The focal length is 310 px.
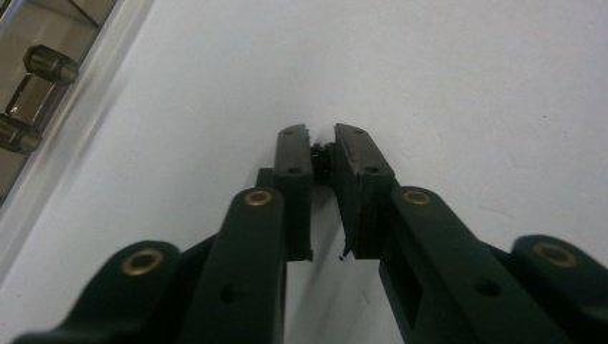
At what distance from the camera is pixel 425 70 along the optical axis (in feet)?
0.38

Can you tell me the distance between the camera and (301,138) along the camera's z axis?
95mm

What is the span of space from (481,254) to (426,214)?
1.4 cm

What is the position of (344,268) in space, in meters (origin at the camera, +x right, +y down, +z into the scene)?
(0.014, 0.033, 0.105)

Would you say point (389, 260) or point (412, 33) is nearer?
point (389, 260)

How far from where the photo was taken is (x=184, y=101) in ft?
0.38

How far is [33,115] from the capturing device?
100mm

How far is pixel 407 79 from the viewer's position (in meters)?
0.12

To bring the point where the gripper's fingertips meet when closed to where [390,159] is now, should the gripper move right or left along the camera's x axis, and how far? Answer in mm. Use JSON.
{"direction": "right", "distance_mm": 26}

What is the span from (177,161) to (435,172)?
92 millimetres

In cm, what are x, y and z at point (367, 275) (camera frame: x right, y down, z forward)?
(2.1, 3.5, 10.5)

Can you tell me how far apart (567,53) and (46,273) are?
20.4cm

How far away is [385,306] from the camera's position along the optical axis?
10.3 centimetres

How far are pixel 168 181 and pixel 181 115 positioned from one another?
2.5 centimetres

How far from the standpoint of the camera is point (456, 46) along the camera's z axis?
11.8 centimetres

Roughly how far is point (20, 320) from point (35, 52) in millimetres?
88

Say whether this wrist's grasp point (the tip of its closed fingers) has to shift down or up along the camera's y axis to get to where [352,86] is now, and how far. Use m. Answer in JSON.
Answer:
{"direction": "up", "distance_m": 0.027}

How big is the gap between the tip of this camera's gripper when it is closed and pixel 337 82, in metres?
0.03

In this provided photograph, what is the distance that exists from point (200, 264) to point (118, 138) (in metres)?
0.07

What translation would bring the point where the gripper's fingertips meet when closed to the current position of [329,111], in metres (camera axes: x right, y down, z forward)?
(0.004, -0.018, 0.006)

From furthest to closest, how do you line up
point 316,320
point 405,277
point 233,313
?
point 316,320, point 405,277, point 233,313

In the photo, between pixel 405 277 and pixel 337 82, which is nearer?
pixel 405 277

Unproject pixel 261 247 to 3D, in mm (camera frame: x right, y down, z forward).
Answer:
(-8, 15, 61)

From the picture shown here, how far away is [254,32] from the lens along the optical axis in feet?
0.39

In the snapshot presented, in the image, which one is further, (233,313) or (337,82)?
(337,82)

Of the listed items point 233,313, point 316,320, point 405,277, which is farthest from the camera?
point 316,320

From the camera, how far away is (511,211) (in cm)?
10.8
